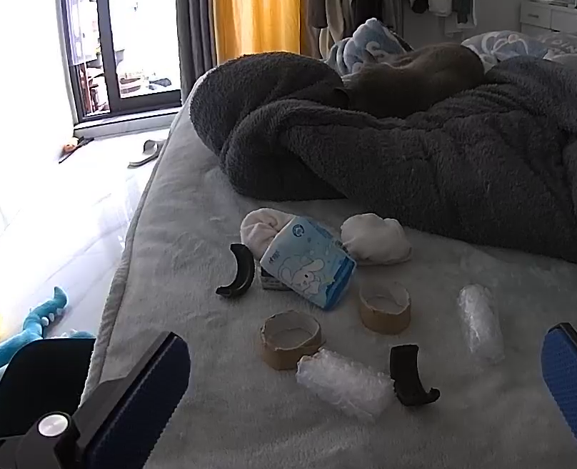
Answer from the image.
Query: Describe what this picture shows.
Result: A bed with a grey cover and a bunched-up dark grey blanket has a scatter of small items on it, in a room with a glossy pale floor and a glass door.
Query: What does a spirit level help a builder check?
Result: It shows whether a surface is level or upright.
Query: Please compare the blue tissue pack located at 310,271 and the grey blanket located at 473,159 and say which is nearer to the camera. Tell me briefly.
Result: The blue tissue pack, it seems.
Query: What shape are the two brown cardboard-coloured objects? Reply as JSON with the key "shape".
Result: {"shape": "ring"}
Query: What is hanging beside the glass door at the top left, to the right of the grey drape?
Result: A yellow curtain
